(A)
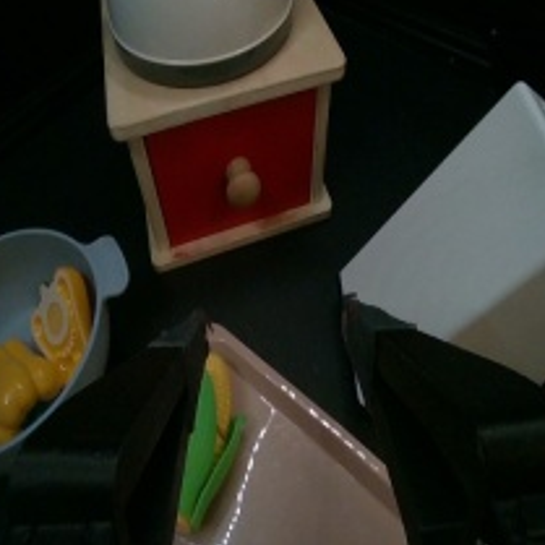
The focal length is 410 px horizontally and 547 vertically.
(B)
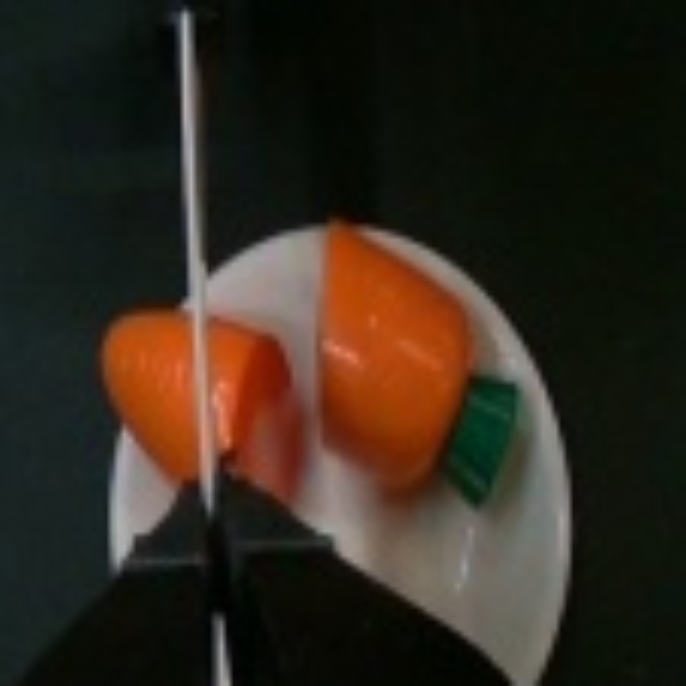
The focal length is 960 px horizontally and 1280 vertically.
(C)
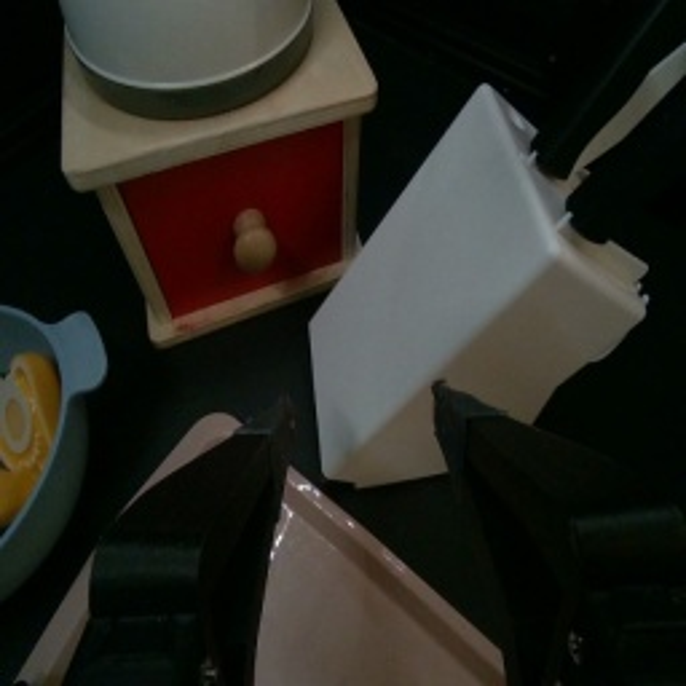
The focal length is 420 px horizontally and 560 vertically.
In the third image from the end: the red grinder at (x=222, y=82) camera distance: 9.6in
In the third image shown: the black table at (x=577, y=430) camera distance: 9.8in
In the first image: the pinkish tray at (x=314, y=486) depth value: 9.5in
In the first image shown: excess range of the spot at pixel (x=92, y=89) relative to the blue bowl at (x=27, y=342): 5.9in
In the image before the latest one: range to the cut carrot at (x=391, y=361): 8.0in
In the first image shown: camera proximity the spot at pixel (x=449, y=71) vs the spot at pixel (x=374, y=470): the spot at pixel (x=374, y=470)
